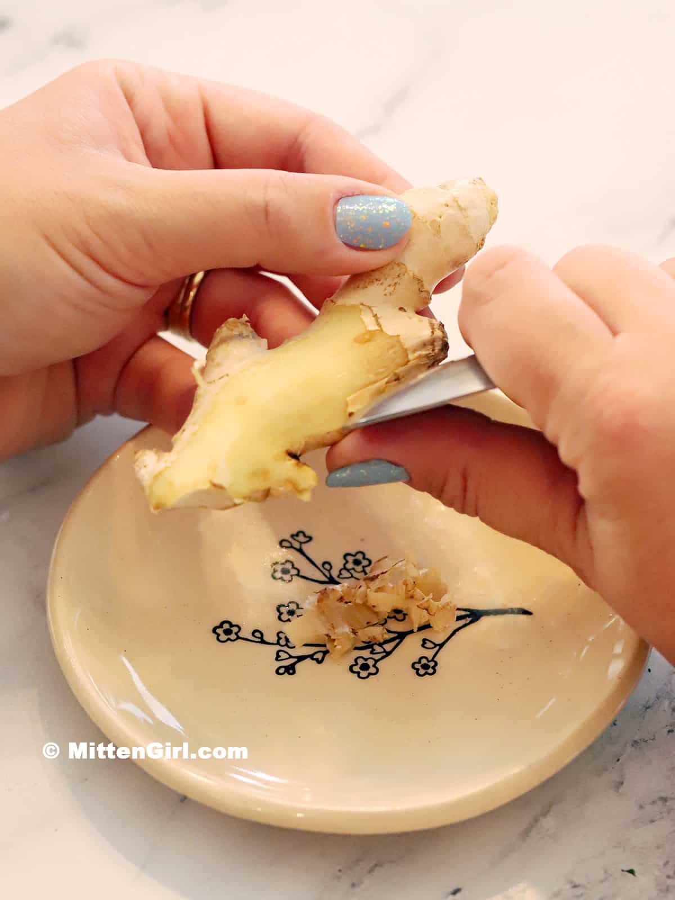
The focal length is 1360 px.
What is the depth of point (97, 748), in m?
0.285
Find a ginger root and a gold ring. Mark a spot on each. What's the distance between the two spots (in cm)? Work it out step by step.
Ginger root: at (316, 367), depth: about 28.2 cm
Gold ring: at (184, 306), depth: about 35.7 cm
Gap in the image plane: about 4.1 cm
Depth gap = 35.7 - 28.2 = 7.5 cm
Total distance = sqrt(gap in the image plane^2 + depth gap^2) = sqrt(4.1^2 + 7.5^2) = 8.5 cm
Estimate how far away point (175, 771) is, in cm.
26.2
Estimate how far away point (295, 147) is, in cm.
34.4
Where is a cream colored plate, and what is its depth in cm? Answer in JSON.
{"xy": [305, 706], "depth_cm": 28.3}
